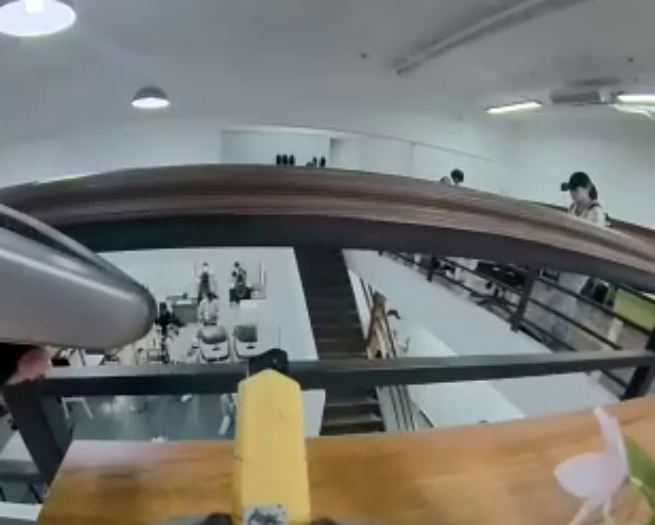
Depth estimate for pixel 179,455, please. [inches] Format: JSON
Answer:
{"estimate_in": 8.1}
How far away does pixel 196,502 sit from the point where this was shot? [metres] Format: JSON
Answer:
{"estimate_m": 0.168}
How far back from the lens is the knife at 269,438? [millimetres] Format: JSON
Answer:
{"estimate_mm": 109}
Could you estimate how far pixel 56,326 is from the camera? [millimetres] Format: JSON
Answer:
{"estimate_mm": 82}
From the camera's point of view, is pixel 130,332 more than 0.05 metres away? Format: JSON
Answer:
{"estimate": true}
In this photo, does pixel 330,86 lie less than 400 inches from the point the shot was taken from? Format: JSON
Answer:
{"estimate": true}
